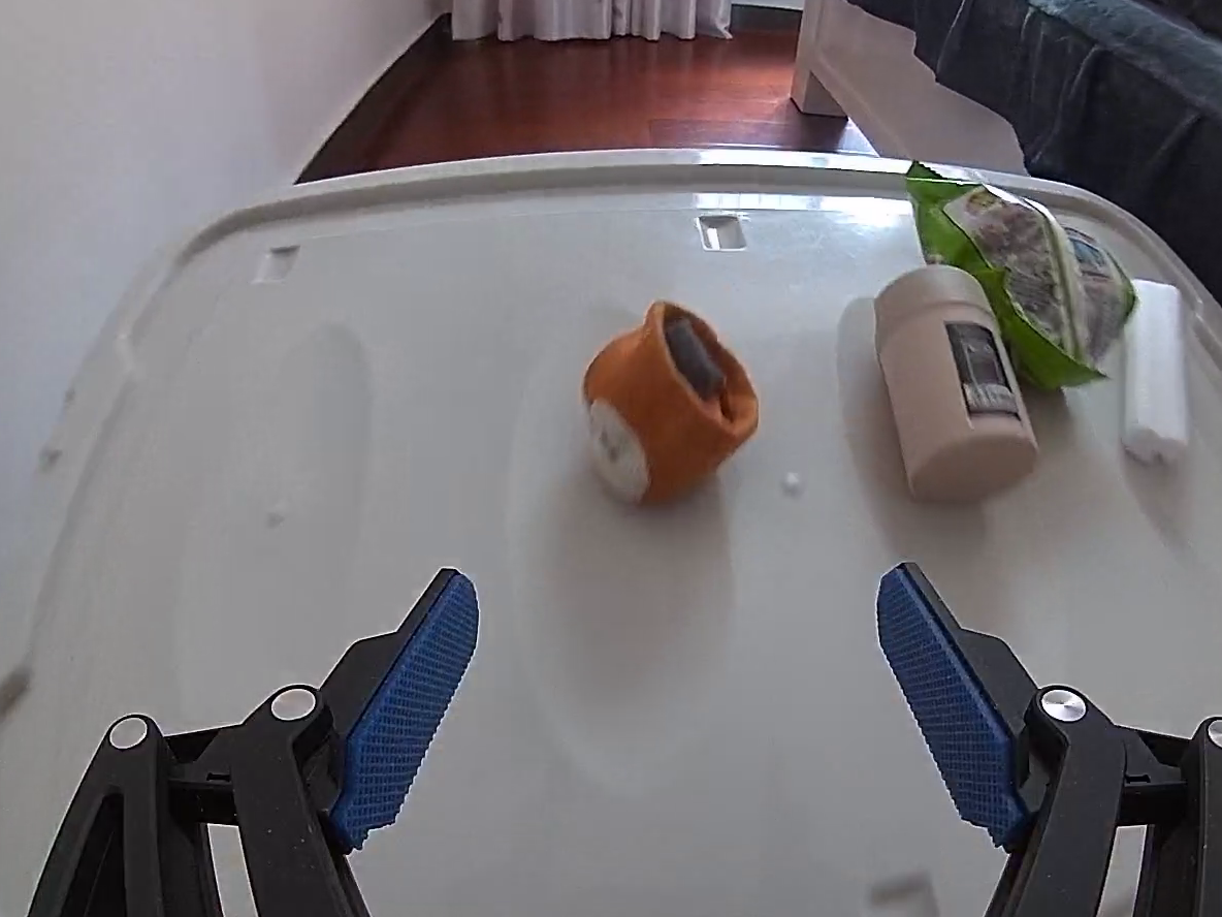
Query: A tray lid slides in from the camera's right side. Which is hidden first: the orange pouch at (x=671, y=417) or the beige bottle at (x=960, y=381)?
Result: The beige bottle.
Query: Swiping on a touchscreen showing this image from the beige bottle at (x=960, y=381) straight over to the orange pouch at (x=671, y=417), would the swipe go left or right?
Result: Left.
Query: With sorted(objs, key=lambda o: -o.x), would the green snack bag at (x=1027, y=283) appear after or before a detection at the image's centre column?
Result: Before.
